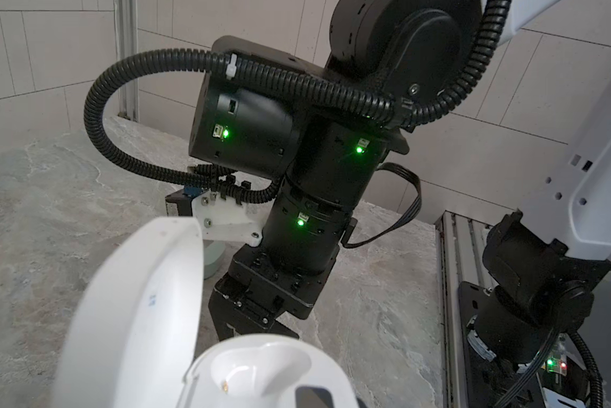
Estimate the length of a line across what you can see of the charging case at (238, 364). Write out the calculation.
Physical size ~ 5.7 cm
Edges: (58, 364), (337, 364)
Size in the image = 337 - 58 = 279 px
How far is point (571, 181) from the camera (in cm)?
30.5
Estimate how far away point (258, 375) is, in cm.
8.4
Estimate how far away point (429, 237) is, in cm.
60.1
